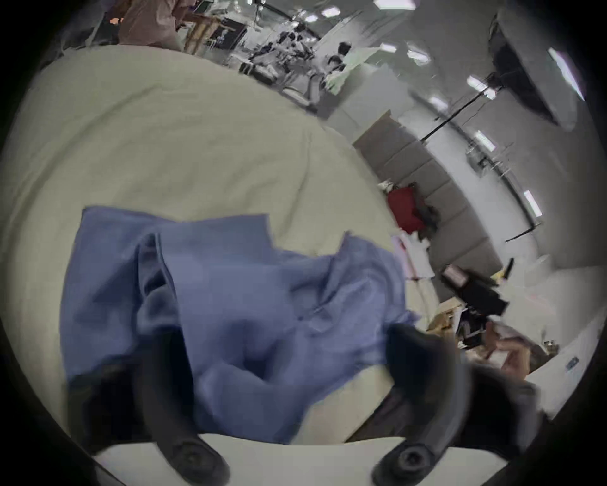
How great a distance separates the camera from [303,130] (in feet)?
1.545

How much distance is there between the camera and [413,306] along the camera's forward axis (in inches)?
15.33

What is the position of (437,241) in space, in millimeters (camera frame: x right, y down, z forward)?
(602, -11, 670)

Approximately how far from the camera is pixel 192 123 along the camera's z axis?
0.557 ft

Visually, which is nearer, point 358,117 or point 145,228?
point 145,228

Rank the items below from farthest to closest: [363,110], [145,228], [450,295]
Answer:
1. [363,110]
2. [450,295]
3. [145,228]

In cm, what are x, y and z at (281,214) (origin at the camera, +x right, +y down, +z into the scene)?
(-2.6, -3.4, 20.4)

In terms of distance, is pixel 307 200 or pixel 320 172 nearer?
pixel 307 200

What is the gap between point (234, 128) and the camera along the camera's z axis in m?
0.228

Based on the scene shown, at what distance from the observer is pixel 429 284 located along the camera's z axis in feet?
2.056

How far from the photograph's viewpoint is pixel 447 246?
633 millimetres

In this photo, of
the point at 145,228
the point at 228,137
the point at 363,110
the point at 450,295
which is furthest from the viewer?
the point at 363,110

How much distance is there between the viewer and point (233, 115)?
24.8 centimetres

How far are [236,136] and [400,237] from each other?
0.613 m

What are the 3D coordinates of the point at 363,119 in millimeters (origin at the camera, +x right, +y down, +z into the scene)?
(1057, -2206, 2589)

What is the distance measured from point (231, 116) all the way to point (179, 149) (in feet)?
0.508

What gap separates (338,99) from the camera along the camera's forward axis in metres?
2.456

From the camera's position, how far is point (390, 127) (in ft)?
2.831

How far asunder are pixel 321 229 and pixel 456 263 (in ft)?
2.402

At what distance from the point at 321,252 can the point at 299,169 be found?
0.533 feet

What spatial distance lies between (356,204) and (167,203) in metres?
0.391

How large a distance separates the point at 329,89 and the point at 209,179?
364.8cm
